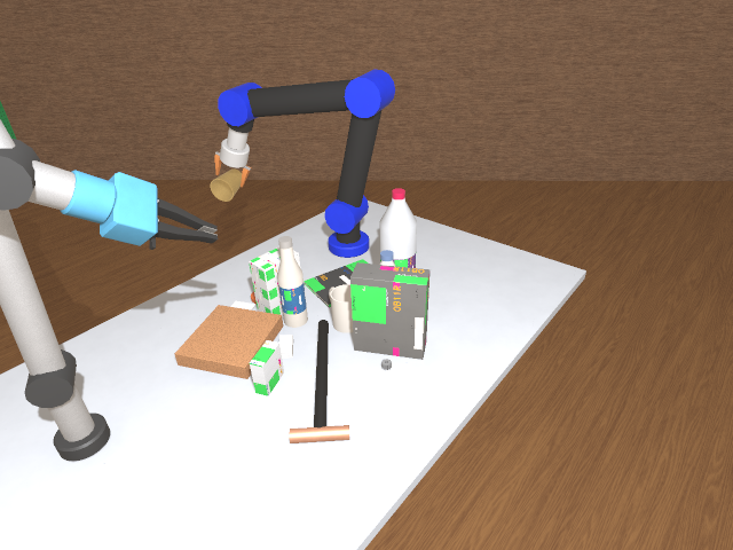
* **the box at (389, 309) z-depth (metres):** 1.030
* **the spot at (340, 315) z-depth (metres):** 1.145
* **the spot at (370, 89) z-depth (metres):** 1.176
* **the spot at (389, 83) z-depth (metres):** 1.229
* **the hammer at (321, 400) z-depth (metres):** 0.960
